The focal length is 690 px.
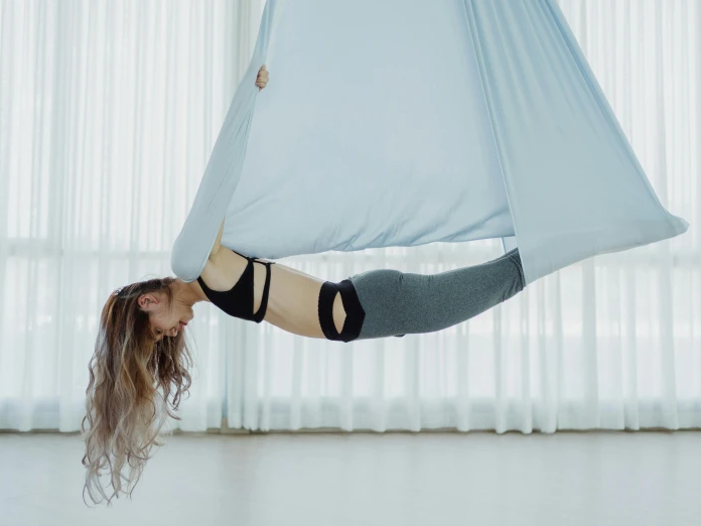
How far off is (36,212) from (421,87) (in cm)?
272

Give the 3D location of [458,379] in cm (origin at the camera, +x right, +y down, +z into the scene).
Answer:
(65, 70, 415)

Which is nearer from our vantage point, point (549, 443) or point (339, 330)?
point (339, 330)

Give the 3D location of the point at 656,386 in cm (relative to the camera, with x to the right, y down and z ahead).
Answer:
(192, 77, 430)

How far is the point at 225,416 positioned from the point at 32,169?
6.17 feet

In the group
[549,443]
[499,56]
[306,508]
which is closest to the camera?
[499,56]

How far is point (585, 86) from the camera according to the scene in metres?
2.21

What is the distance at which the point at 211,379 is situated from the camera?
416 centimetres

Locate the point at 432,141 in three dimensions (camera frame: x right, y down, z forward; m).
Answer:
(0.30, -0.44, 2.52)

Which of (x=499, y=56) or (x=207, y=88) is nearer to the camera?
(x=499, y=56)

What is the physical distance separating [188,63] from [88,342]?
1.77m

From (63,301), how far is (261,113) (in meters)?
2.30

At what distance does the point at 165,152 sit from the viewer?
4.12 m

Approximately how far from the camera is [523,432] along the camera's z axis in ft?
13.6

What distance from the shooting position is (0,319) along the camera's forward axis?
162 inches

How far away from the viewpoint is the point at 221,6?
4.20m

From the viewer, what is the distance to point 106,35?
13.6 ft

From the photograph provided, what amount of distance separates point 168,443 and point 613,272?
9.37 feet

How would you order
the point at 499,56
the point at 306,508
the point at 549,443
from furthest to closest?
the point at 549,443 → the point at 306,508 → the point at 499,56

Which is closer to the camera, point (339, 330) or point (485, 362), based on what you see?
point (339, 330)

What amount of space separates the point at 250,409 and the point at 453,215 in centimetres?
213

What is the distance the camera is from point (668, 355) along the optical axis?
422 centimetres

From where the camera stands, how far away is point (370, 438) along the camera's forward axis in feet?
13.2
